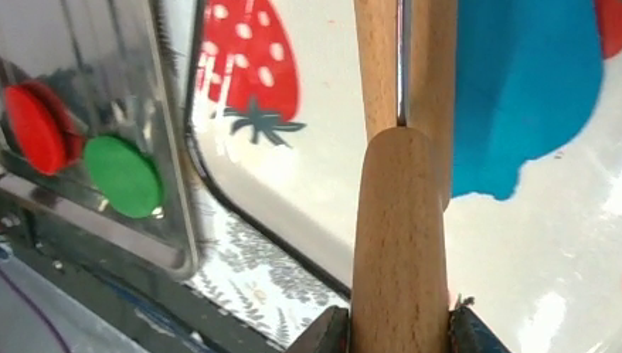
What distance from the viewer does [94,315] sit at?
59.8 centimetres

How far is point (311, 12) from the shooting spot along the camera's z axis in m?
0.28

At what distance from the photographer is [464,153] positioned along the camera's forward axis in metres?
0.26

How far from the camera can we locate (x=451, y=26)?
0.18 meters

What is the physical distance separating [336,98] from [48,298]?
46.7 cm

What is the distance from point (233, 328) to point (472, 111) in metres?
0.28

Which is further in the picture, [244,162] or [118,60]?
[118,60]

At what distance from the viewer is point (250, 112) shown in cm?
33.8

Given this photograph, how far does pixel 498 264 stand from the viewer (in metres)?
0.28

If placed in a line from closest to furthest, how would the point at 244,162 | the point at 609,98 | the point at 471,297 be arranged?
the point at 609,98 < the point at 471,297 < the point at 244,162

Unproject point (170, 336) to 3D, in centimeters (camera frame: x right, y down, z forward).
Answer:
(-11.5, 13.4, 52.1)

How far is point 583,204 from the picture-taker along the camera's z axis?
23.9cm

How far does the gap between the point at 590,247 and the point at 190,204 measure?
0.26m

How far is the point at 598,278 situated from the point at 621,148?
0.205 feet

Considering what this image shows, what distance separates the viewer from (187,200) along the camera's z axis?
414 mm

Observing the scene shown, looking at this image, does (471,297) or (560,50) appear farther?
(471,297)

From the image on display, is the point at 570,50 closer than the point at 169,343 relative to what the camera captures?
Yes

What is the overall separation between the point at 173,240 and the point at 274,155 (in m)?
0.14

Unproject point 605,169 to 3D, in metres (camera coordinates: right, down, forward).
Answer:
(0.115, -0.003, 0.227)

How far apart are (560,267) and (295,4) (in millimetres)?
167

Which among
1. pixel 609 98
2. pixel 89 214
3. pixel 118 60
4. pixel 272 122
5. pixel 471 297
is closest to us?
pixel 609 98

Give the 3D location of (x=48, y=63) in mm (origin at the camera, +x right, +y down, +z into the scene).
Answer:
(-170, -73, 443)

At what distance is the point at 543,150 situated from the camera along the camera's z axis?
0.24 metres
